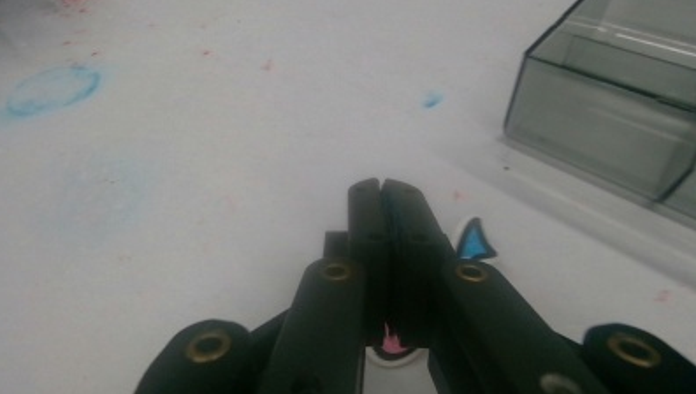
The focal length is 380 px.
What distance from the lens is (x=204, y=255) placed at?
0.14 metres

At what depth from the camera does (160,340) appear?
12.1 centimetres

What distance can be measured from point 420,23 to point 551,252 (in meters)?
0.17

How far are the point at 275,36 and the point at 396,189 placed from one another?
180mm

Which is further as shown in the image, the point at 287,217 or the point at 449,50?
the point at 449,50

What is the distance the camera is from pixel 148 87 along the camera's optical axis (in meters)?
0.21

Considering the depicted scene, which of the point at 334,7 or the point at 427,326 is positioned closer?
the point at 427,326

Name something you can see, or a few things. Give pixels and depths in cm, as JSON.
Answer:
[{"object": "flat glossy sticker", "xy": [475, 243], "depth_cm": 13.7}]

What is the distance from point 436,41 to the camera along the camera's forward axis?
224 millimetres

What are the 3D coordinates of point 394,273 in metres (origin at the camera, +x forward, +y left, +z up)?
(0.081, -0.010, -0.016)

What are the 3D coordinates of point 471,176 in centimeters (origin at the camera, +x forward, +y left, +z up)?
(15.7, -5.1, 0.8)

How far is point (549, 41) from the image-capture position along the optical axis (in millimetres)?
146

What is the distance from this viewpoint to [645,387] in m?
0.05

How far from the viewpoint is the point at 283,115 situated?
0.620ft

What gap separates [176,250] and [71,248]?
0.04m

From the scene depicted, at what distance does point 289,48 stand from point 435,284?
0.19 meters

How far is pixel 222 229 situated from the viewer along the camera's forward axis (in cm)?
14.7

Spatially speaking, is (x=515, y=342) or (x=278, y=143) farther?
(x=278, y=143)
